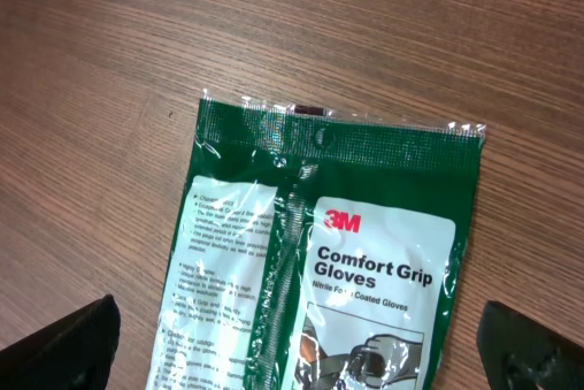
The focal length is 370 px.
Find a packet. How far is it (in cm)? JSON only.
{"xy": [323, 221], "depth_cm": 16.7}
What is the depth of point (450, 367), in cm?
15.8
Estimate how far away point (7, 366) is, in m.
0.061
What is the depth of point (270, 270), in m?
0.172
